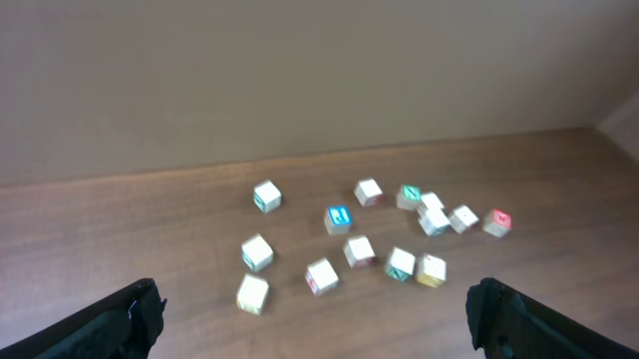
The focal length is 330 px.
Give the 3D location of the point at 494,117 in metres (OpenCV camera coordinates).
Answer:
(0.370, -0.131, 0.686)

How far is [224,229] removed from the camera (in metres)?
0.47

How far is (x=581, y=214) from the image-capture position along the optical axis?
62.1 cm

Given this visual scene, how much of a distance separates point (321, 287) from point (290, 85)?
28.3cm

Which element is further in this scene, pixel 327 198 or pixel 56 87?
pixel 327 198

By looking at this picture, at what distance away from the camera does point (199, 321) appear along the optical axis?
38.7 cm

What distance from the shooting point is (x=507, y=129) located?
73.6 cm

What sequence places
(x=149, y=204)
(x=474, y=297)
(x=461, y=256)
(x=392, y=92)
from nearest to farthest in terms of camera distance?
(x=474, y=297), (x=149, y=204), (x=461, y=256), (x=392, y=92)

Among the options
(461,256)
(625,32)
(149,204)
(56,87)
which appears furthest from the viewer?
(625,32)

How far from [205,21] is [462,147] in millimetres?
552

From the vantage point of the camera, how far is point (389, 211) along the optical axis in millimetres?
544

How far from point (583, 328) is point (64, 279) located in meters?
0.50

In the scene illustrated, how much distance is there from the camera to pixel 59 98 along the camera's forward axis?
38.8 centimetres

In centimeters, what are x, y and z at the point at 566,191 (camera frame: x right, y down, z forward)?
(50.6, 2.4, 66.0)

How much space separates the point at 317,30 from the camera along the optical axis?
1.375 ft

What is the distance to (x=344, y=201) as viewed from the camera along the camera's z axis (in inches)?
21.35

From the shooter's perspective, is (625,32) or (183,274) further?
(625,32)

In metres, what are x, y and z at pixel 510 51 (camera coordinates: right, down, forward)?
(0.324, -0.217, 0.548)

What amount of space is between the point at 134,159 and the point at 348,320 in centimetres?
38.8

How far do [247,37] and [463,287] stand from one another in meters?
0.46

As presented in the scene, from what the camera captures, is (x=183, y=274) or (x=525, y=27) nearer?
(x=183, y=274)

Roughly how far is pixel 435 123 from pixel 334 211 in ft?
0.99

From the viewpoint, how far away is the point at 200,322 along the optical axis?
38.6 centimetres
